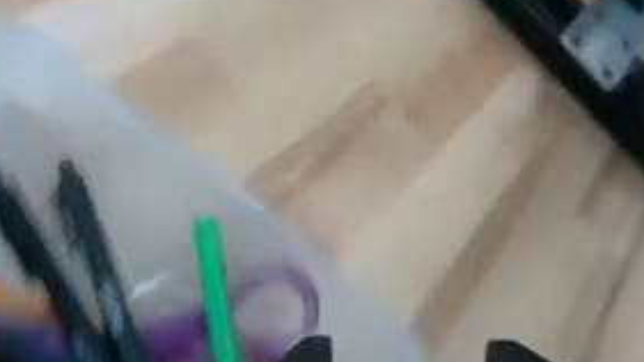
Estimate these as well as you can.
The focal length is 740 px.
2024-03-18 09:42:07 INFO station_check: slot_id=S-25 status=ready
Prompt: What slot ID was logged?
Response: The logged slot ID is S-25.

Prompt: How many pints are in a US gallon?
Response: Eight pints

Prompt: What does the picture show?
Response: It shows a blurry close view of a wooden surface with a translucent container or bag of pen-like items and a purple loop on the left, and a black object in the upper right.

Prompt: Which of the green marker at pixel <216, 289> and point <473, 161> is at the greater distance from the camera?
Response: point <473, 161>

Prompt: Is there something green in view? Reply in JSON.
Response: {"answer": "yes"}

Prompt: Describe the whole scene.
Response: A blurry view shows a light wooden surface with a translucent, whitish container or bag on the left holding dark pen-like items, a green stick-like item and a purple loop. A black object with a pale metal-looking piece sits in the upper right corner. Two dark tips, probably the gripper's, show at the bottom edge.

